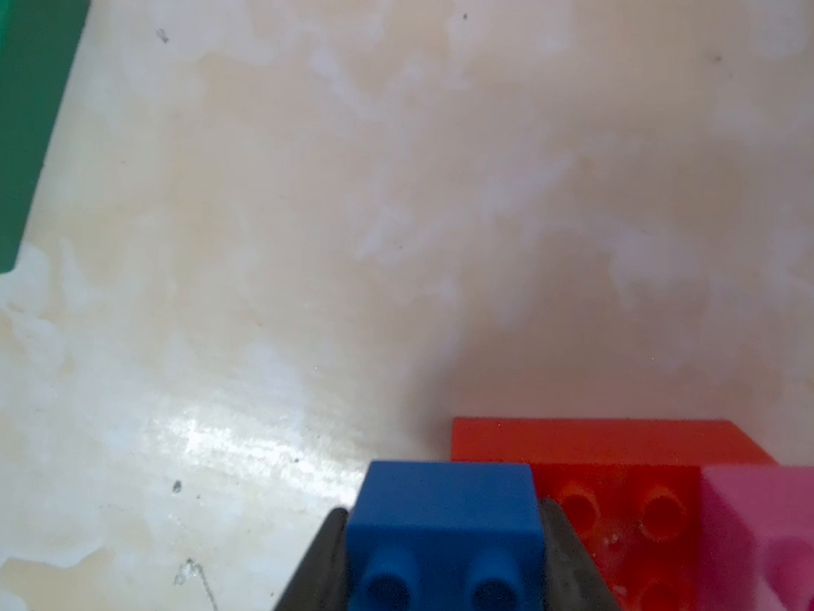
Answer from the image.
Operator: If a robot asked for the rightmost of the red oblong brick @ (607, 447) and the dark blue square brick @ (446, 586) picked the red oblong brick @ (607, 447), did it make a mistake?
Robot: no
Operator: From the camera's perspective, is 'to the left of the dark blue square brick @ (446, 586)' a wrong description of where the red oblong brick @ (607, 447) is?
Robot: yes
